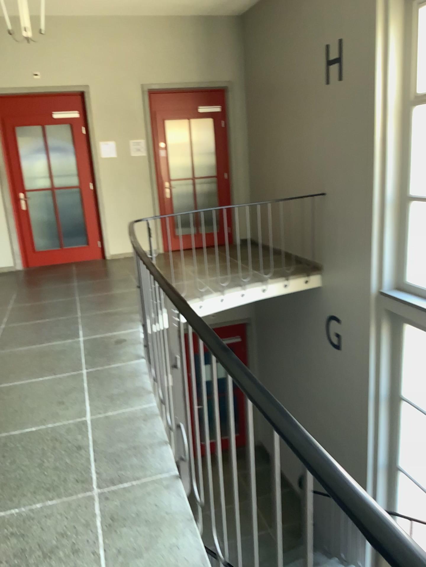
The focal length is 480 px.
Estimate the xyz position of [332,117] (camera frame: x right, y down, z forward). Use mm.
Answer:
(1236, -1711, 4949)

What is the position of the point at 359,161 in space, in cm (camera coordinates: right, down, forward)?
(142, -117, 465)

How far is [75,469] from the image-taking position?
2.29m

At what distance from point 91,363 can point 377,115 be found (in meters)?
3.31

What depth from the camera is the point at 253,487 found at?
3.80ft

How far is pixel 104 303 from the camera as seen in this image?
4.93 metres

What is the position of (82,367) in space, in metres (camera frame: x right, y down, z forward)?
(-0.95, 0.62, 3.43)

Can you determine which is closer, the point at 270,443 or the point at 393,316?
the point at 270,443

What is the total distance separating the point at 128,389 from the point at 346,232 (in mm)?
2960

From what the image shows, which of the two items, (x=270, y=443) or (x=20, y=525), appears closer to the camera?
(x=270, y=443)

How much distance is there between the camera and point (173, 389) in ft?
6.99

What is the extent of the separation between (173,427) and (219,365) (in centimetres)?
107

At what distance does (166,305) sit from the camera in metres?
2.05

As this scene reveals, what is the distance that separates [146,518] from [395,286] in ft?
11.8

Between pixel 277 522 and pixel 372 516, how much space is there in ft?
1.38

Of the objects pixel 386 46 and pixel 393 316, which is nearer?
pixel 386 46

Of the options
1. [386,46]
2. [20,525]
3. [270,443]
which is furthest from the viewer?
[386,46]

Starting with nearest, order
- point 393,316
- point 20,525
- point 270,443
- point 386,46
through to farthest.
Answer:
point 270,443 < point 20,525 < point 386,46 < point 393,316

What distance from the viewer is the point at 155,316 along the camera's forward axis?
2232 mm

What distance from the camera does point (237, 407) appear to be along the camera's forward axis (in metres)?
1.22

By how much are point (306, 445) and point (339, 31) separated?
4820 millimetres

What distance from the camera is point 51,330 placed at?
4254 mm

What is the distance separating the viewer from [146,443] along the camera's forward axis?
246 centimetres
